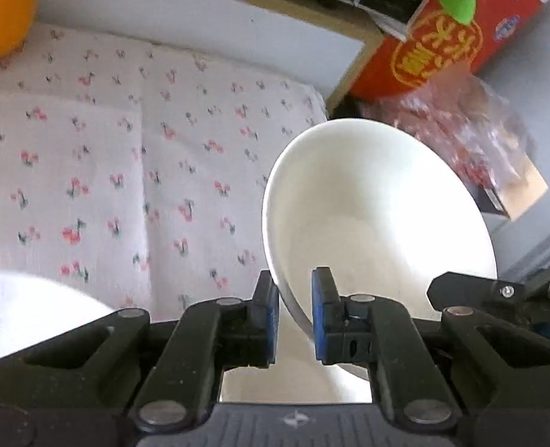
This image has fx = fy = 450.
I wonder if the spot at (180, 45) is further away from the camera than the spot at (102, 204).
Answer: yes
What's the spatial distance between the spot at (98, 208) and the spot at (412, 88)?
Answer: approximately 24.3 in
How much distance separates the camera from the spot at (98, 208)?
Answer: approximately 11.5 in
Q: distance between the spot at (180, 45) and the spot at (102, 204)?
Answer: approximately 9.5 in
